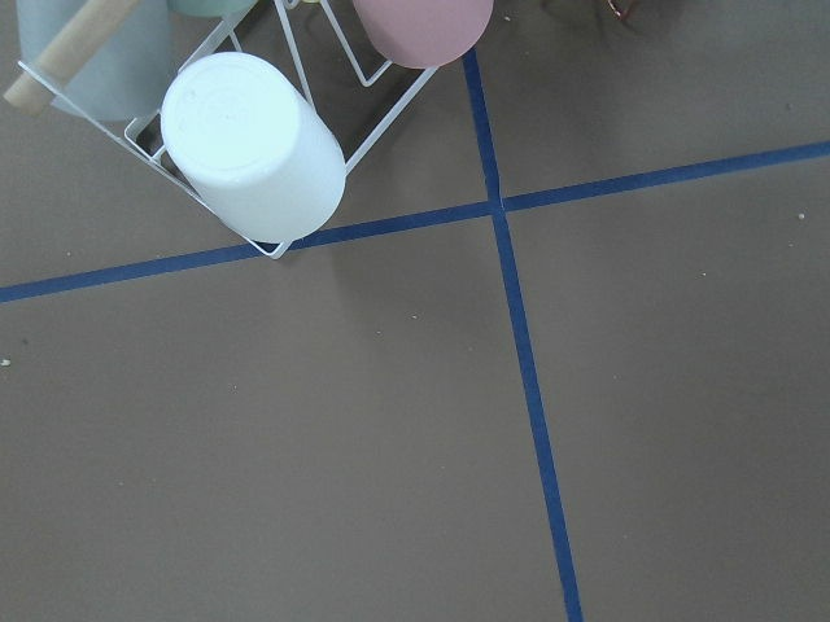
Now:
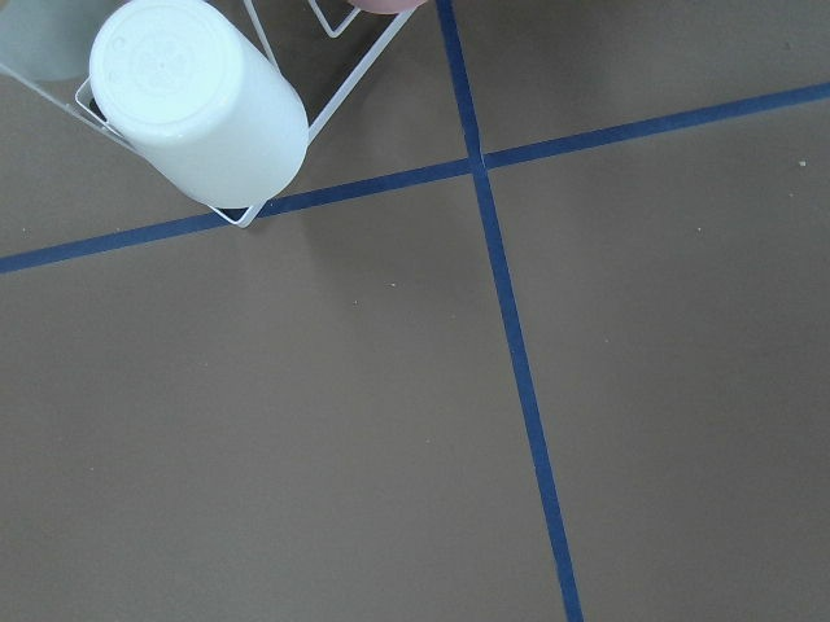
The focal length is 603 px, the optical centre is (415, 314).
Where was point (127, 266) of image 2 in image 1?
[164, 291]
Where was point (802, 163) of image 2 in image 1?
[801, 216]
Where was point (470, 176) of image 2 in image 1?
[489, 218]
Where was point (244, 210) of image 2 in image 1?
[278, 244]
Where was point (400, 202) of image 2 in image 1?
[423, 240]
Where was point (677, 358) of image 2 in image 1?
[682, 395]
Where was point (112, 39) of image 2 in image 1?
[183, 92]
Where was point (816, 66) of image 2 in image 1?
[815, 126]
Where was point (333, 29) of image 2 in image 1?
[367, 78]
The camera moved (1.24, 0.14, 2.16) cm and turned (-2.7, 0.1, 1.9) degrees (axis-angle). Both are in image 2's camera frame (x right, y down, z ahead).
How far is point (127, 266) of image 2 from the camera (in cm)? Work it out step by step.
In image 1: (164, 291)
Lens distortion: small
Without the rotation = (164, 291) rotated by (2.7, -0.1, -1.9) degrees = (161, 271)
Shift in x = 161 - 127 = 34 px
Pixels from centre = 161 - 415 = -254 px
Depth = (focal length * move right - pixels from centre * move ahead) / shift = (603 * 1.24 - (-254) * 2.16) / 34 = (747.72 - (-548.64)) / 34 = 1296.36 / 34 = 38.1 cm
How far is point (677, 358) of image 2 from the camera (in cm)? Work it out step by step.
In image 1: (682, 395)
Lens distortion: small
Without the rotation = (682, 395) rotated by (2.7, -0.1, -1.9) degrees = (682, 357)
Shift in x = 682 - 677 = 5 px, too small to triangulate
Depth by eye ~ 37.3 cm
